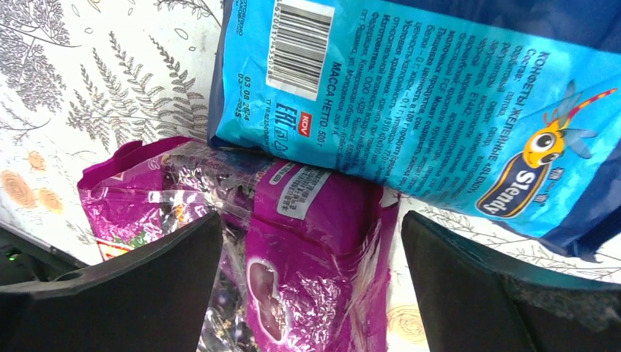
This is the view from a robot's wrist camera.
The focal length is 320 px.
The horizontal offset in the image from the tool tip to the blue candy bag near 445,98 is 4.5 centimetres to the right.
Only counting the approach direction, the blue candy bag near 445,98 is forward of the fingertip plane by 0.7 centimetres.
From the end effector fingertips to the purple bag near 309,218 it is 2.8 centimetres.
